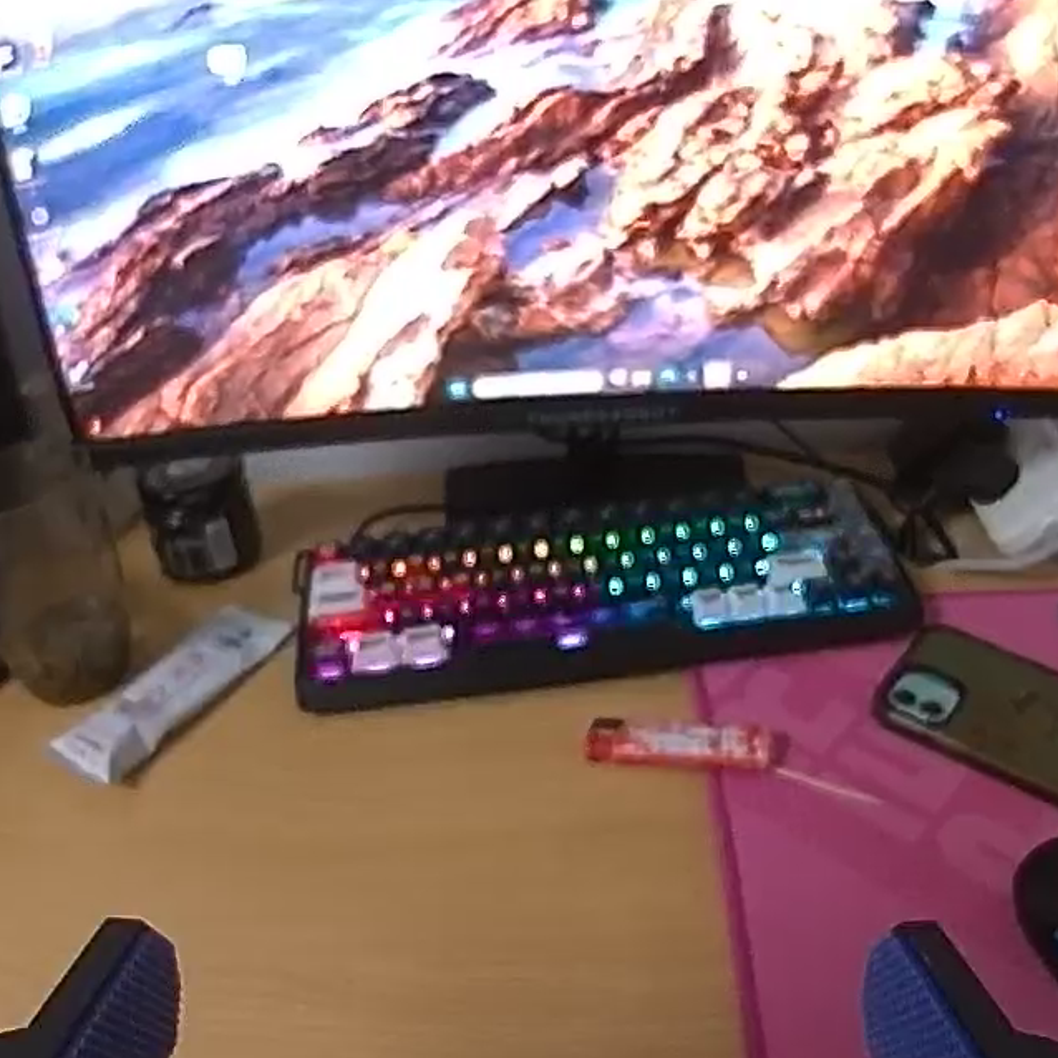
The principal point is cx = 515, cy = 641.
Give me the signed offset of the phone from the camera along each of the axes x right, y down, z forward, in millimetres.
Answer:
(215, 25, 442)
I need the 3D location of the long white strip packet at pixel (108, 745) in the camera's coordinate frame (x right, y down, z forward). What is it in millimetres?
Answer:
(-193, 47, 458)
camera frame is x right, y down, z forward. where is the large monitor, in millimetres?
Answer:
(-12, -240, 392)
